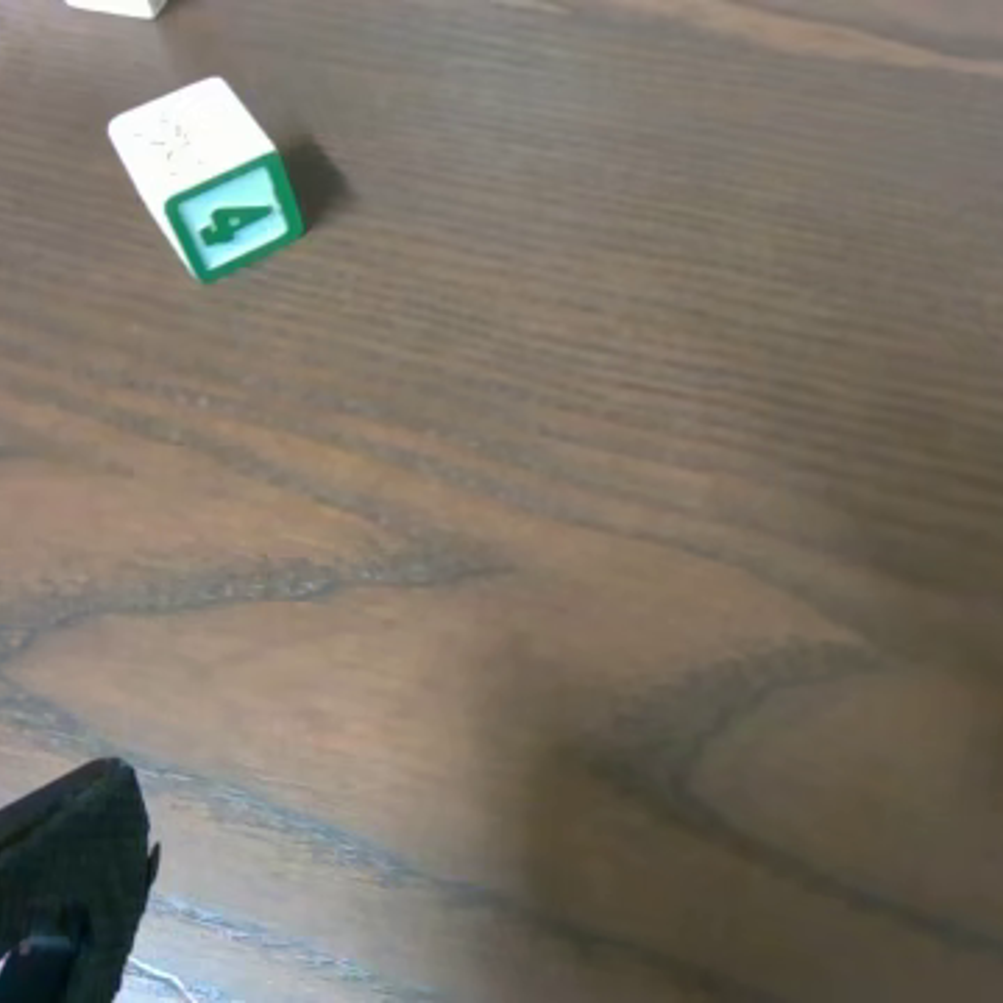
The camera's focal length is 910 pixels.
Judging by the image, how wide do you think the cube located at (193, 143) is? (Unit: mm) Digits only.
31

